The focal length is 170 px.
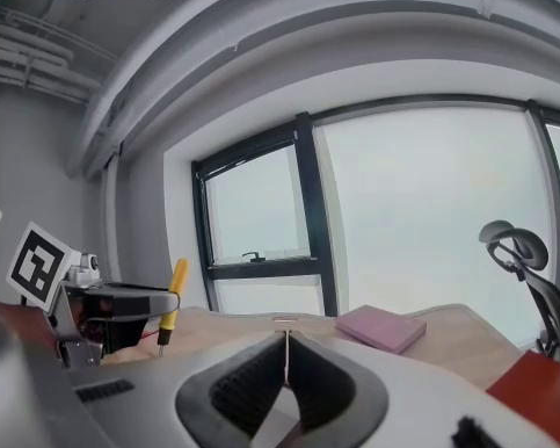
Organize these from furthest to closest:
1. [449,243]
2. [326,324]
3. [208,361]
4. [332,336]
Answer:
[449,243]
[326,324]
[332,336]
[208,361]

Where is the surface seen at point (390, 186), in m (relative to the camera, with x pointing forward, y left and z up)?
(0.867, -0.603, 0.221)

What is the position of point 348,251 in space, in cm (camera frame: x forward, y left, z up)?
(94.5, -39.0, -15.1)

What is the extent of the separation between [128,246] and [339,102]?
6.556 feet

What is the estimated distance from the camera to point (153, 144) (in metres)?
1.199

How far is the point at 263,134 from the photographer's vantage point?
111.9cm

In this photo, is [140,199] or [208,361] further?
[140,199]

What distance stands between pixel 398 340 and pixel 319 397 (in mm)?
418

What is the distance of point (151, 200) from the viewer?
1.156m

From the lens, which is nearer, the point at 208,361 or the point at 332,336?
the point at 208,361

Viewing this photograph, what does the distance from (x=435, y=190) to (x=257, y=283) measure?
1233mm

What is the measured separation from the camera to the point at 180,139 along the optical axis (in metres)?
1.046

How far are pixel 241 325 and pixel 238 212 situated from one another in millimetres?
802

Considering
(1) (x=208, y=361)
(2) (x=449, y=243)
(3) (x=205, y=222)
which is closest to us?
(1) (x=208, y=361)

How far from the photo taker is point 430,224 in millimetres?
768

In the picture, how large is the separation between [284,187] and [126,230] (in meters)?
1.487

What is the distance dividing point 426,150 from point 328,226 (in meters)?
0.727

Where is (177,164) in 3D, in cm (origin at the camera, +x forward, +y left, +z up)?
(122.4, 77.3, 46.7)

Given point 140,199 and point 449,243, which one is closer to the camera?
point 449,243

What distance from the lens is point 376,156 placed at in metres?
0.902

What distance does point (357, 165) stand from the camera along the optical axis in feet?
3.092

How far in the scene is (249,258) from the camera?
47.00 inches

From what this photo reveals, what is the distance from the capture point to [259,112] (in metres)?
0.933
